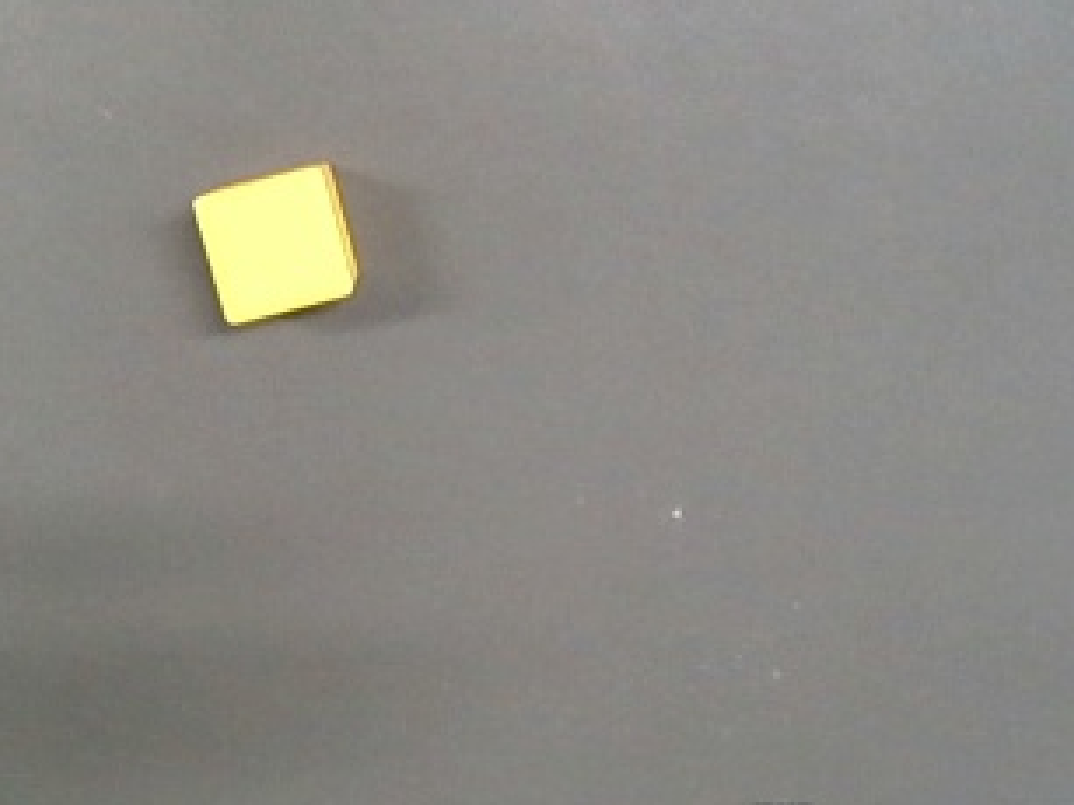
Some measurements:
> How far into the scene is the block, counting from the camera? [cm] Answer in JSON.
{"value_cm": 51.1}
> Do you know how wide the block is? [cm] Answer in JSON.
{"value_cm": 5.8}
